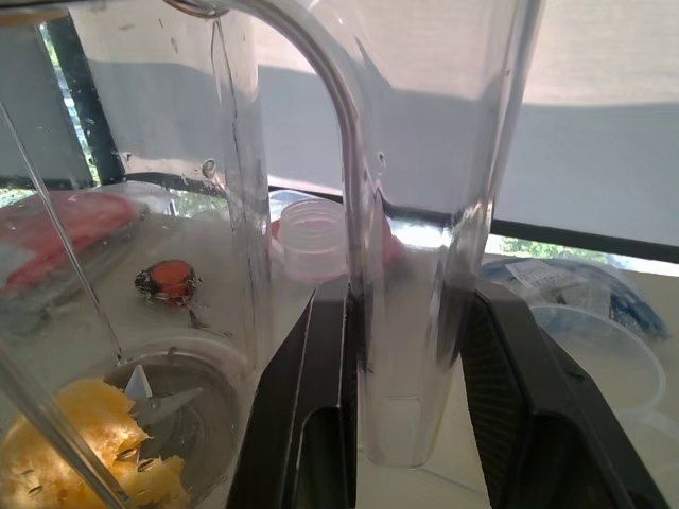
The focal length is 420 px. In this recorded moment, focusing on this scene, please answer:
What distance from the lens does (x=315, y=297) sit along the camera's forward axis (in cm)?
7.7

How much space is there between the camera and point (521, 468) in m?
0.063

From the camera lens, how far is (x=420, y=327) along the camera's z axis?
0.255 feet

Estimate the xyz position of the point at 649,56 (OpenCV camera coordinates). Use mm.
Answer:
(414, -261, 546)

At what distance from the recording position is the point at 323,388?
61mm

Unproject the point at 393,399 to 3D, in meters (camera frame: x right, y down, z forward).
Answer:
(0.012, 0.031, 0.089)

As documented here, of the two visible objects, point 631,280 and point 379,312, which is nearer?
point 379,312

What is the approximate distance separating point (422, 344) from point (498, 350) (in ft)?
0.055

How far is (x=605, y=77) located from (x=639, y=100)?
0.057 metres

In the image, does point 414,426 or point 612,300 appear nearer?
point 414,426

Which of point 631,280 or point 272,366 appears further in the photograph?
point 631,280

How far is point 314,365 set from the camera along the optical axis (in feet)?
0.209

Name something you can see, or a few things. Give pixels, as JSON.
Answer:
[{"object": "blade", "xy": [160, 402]}]

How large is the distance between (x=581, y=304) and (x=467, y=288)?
15.15 inches

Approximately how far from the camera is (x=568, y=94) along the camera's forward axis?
58.9 cm

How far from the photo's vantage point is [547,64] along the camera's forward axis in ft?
1.897

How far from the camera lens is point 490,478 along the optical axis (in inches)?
2.91

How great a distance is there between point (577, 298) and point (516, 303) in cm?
38.4
